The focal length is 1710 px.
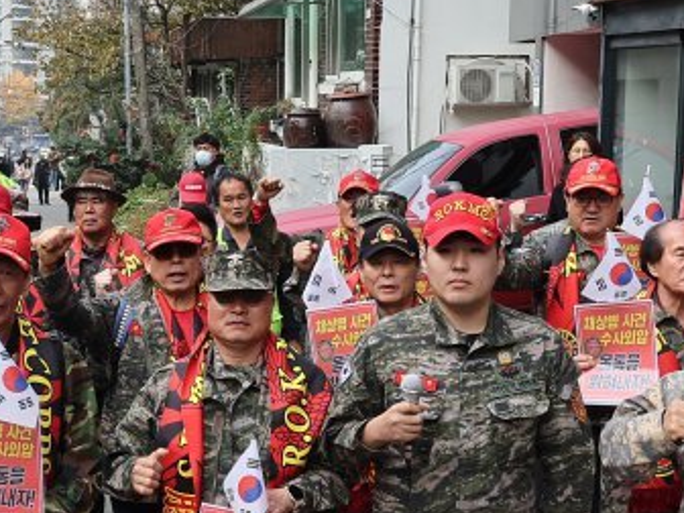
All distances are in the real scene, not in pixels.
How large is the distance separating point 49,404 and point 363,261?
156cm

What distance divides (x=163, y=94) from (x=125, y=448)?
29.8 m

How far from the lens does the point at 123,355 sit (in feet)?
20.9

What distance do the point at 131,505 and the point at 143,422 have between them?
71 cm

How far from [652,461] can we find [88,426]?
1.66 m

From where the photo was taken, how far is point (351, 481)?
5.01 meters

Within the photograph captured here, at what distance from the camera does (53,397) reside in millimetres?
5120

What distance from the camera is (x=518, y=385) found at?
15.8 ft

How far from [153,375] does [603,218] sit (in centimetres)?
252

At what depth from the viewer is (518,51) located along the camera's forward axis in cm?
2104

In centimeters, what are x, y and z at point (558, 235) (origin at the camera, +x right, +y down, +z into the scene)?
(100, -9, 826)

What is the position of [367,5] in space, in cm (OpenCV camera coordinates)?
(31, -350, 2454)

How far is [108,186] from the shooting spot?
335 inches

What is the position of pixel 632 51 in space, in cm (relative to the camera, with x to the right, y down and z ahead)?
(214, -152, 1340)

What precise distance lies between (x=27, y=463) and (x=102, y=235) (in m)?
4.09

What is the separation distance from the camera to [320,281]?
626 cm

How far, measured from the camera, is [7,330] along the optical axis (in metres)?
5.12

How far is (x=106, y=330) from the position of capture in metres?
6.89
